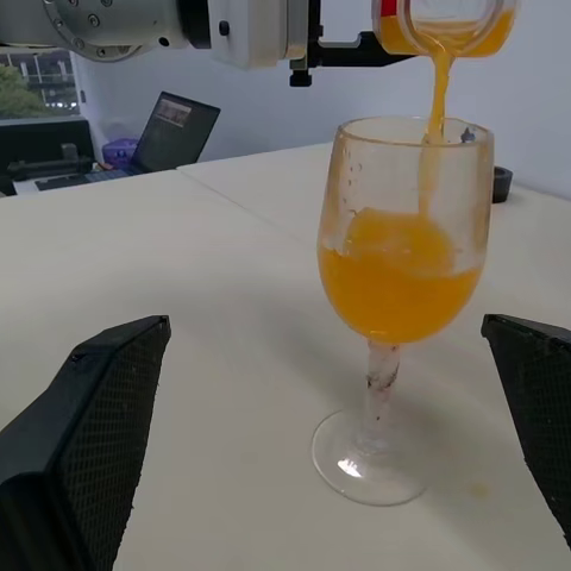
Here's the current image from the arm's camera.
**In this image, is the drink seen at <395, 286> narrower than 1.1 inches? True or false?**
false

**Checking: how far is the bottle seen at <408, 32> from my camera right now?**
approximately 6.8 inches

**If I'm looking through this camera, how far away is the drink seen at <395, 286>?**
approximately 7.0 inches

